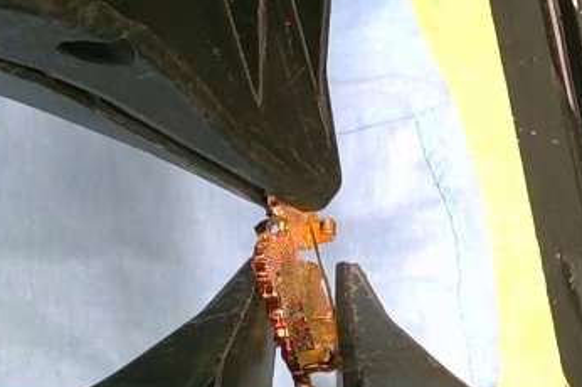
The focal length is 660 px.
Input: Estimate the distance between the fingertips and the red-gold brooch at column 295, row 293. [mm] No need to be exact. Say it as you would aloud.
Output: Twenty-three millimetres.
